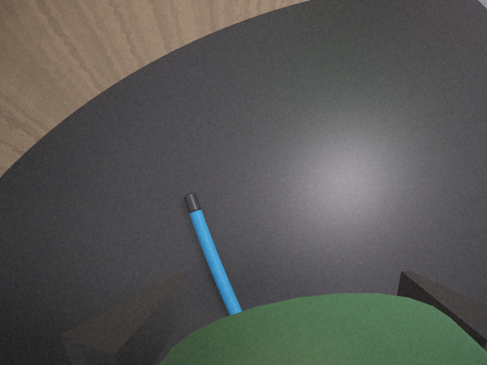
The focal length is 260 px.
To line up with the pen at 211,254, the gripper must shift left.
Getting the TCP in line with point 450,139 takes 16.6 cm to the right and 8.7 cm up.
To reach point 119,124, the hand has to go left.
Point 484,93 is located 34.1 cm from the end effector's fingertips.
